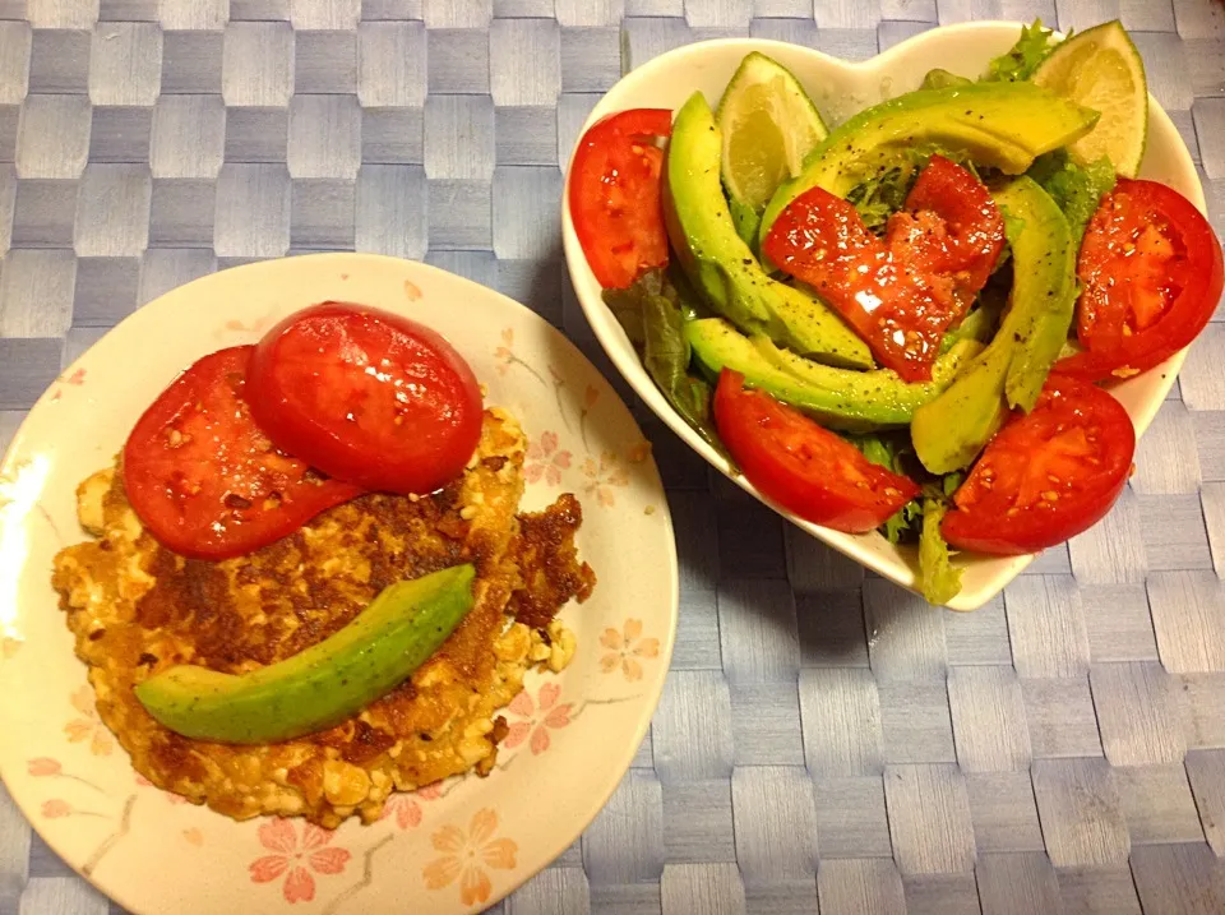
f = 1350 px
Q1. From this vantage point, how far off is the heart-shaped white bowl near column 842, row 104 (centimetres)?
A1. The distance from the camera to the heart-shaped white bowl near column 842, row 104 is 37.4 centimetres.

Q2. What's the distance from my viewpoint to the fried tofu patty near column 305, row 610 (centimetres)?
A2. From the viewpoint of this photo, the fried tofu patty near column 305, row 610 is 39.1 centimetres away.

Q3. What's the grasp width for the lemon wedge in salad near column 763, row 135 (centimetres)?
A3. The real width of the lemon wedge in salad near column 763, row 135 is roughly 2.7 centimetres.

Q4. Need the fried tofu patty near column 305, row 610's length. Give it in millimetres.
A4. Measured end to end, the fried tofu patty near column 305, row 610 is approximately 147 millimetres.

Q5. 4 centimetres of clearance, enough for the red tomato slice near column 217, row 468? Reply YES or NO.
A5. NO

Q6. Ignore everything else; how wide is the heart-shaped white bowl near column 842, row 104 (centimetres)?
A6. Side to side, the width of the heart-shaped white bowl near column 842, row 104 is about 16.1 centimetres.

